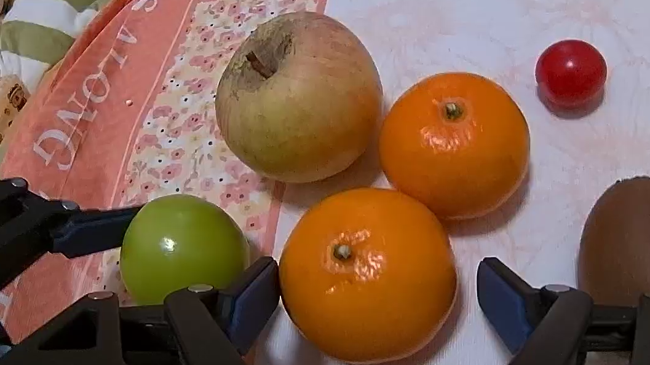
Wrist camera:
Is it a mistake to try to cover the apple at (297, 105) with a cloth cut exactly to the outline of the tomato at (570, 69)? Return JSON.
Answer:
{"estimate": "yes"}
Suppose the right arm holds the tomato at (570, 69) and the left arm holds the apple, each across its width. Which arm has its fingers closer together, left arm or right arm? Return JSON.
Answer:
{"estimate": "right arm"}
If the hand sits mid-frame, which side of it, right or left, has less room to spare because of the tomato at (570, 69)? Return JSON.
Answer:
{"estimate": "right"}
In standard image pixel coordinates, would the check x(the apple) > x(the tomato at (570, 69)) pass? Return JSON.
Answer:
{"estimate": "no"}
